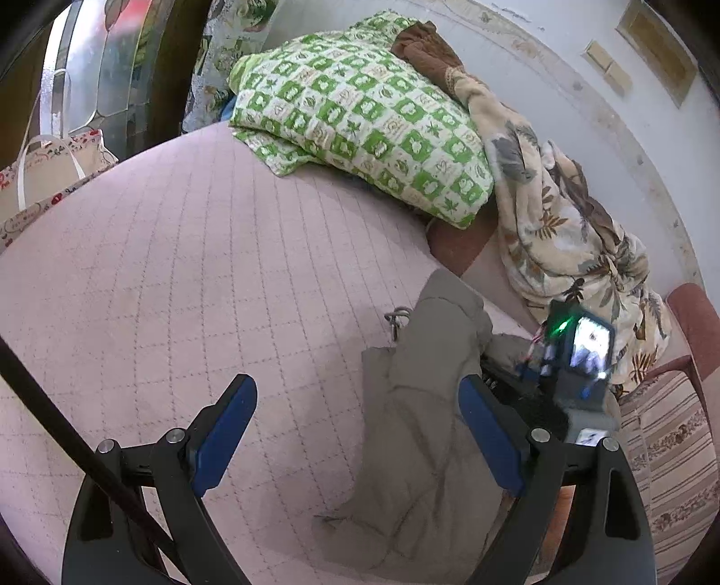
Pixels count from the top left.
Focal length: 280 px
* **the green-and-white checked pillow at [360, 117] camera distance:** 357 millimetres
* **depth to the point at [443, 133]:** 346 millimetres
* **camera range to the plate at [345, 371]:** Not visible
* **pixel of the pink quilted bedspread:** [202, 270]
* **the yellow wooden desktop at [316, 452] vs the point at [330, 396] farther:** Can't see any yellow wooden desktop
